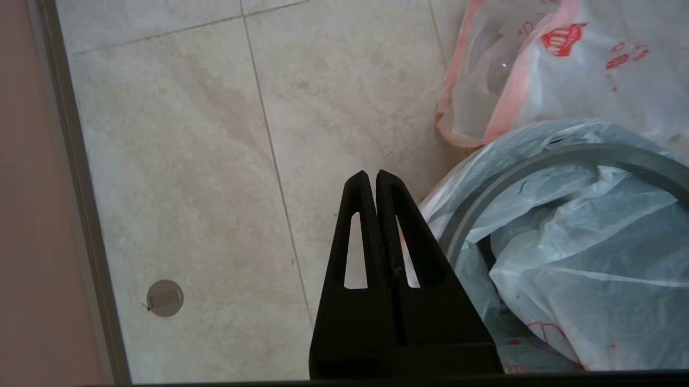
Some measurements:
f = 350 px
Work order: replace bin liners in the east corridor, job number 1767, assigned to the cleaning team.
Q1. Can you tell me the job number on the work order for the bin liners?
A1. The job number is 1767.

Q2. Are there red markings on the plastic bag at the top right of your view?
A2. Yes, the bag has red printing on it.

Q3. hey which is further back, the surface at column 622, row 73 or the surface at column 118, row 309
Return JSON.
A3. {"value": "surface at column 118, row 309"}

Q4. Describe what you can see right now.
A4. My black gripper points over a beige tiled floor, with a bag-lined bin and a white plastic bag with red printing on the right and a small round grey disc on the lower left.

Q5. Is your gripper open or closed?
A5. Closed or nearly closed.

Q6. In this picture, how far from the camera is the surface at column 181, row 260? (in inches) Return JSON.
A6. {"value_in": 22.9}

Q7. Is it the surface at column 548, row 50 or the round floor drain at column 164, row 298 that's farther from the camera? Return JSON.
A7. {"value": "round floor drain at column 164, row 298"}

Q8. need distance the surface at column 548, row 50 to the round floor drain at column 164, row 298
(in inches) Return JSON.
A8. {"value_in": 24.4}

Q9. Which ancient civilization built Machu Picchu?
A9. Machu Picchu was built by the Inca.

